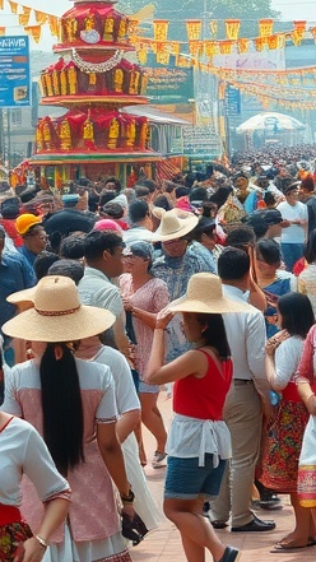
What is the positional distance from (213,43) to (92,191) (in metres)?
15.5

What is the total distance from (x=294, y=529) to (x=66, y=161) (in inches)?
1142

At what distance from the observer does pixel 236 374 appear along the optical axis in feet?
35.5

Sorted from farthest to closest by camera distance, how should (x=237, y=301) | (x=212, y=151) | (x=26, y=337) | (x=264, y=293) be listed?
(x=212, y=151) > (x=264, y=293) > (x=237, y=301) > (x=26, y=337)

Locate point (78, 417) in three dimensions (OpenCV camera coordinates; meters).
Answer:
(-0.33, 0.56, 7.03)

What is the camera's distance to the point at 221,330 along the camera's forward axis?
356 inches

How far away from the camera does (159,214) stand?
17.5 metres

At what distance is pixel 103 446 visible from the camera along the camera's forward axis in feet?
23.4

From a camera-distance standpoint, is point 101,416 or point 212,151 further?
point 212,151

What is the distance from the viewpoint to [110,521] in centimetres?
707

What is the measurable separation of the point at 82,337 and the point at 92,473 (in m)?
0.62

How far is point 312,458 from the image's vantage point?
9.21 metres

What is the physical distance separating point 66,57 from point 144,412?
1127 inches

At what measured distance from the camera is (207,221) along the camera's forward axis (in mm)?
13643

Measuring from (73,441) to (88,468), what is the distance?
159mm

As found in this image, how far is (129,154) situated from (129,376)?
32019mm

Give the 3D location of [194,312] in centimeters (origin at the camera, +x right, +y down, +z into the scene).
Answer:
(19, 17, 892)

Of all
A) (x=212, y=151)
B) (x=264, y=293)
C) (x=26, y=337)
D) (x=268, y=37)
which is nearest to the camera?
(x=26, y=337)

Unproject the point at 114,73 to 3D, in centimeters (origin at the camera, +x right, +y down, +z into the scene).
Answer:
(-105, -494, 4039)

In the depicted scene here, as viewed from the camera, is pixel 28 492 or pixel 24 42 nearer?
pixel 28 492

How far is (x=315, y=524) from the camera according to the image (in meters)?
9.67

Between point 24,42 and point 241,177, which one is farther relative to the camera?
point 24,42

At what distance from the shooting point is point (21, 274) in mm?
12783
